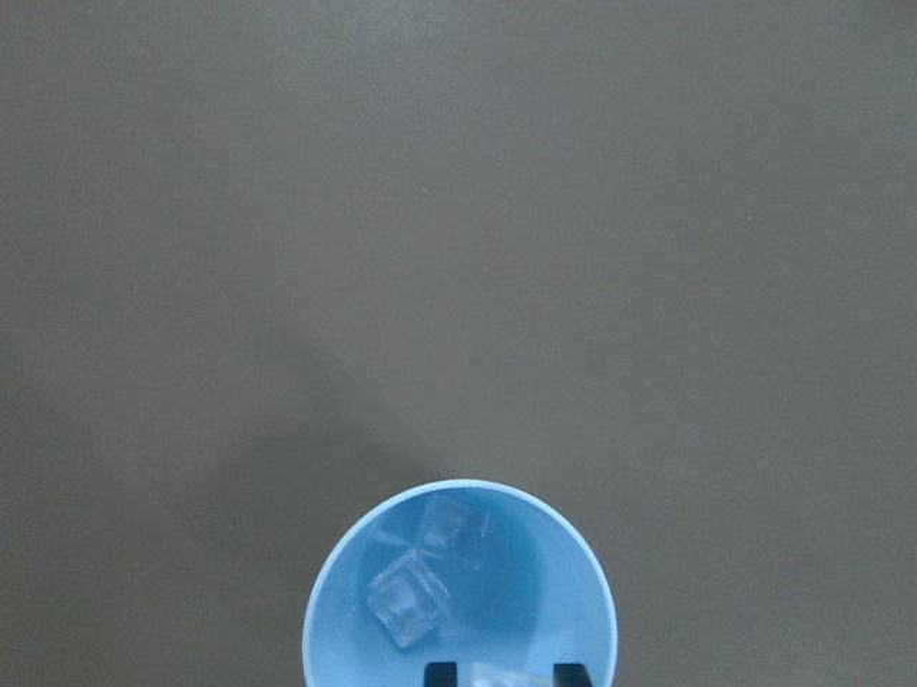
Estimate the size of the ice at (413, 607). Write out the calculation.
True span ≈ 2.6 cm
Opposite edges: (386, 568), (430, 630)
Span in the image = √((430 − 386)² + (630 − 568)²) = 76 px
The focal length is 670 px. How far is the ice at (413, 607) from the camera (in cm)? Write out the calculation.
Depth = focal length × true span ÷ span in the image = 670 × 2.6 ÷ 76 = 22.9 cm
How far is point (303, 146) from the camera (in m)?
0.254
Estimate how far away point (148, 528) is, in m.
0.235
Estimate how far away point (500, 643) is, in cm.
22.3
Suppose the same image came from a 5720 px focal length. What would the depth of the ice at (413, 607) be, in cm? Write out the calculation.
Depth = focal length × true span ÷ span in the image = 5720 × 2.6 ÷ 76 = 195.7 cm
